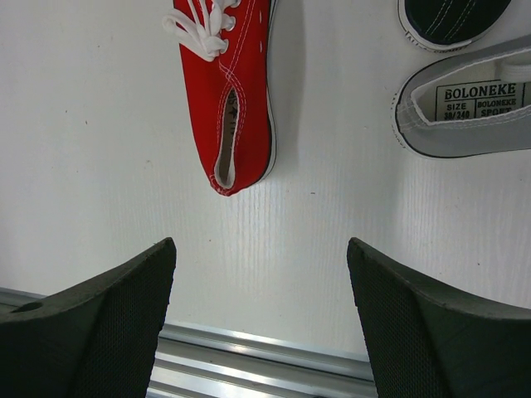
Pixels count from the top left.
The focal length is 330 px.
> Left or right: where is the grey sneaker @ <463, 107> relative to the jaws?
Right
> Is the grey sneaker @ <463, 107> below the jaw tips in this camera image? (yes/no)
No
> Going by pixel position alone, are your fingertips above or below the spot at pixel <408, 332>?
Above
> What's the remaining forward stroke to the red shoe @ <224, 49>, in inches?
About 5.4 inches
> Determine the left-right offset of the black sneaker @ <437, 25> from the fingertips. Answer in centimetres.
10.1 centimetres to the right
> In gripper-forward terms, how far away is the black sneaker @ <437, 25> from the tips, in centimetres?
About 11.2 centimetres
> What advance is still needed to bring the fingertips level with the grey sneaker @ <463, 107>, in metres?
About 0.103 metres
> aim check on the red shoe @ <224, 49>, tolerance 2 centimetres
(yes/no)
No
